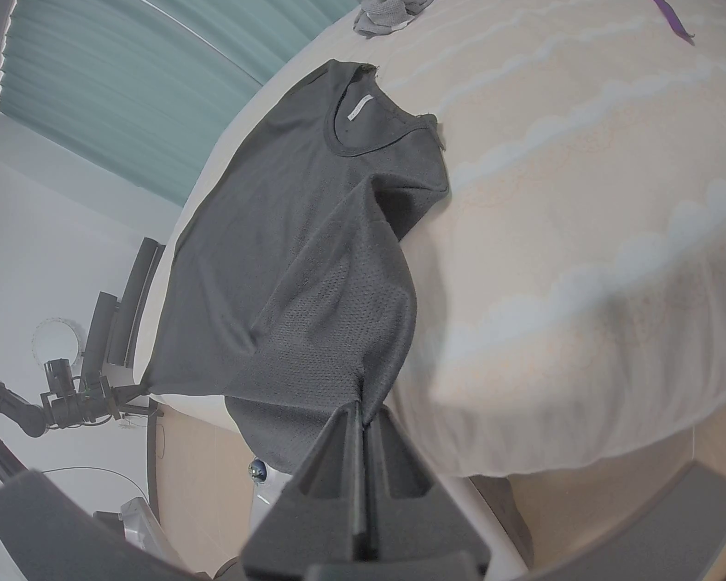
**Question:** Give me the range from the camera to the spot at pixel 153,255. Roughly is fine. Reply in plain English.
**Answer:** Seen from the camera, the spot at pixel 153,255 lies at a depth of 1743 millimeters.

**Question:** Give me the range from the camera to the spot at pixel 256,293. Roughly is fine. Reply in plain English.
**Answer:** Seen from the camera, the spot at pixel 256,293 lies at a depth of 200 millimeters.

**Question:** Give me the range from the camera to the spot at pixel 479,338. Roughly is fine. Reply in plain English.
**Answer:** Seen from the camera, the spot at pixel 479,338 lies at a depth of 87 millimeters.

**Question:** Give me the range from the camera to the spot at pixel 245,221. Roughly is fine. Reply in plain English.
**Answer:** Seen from the camera, the spot at pixel 245,221 lies at a depth of 261 millimeters.

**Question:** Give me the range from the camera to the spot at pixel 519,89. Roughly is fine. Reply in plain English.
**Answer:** Seen from the camera, the spot at pixel 519,89 lies at a depth of 102 millimeters.

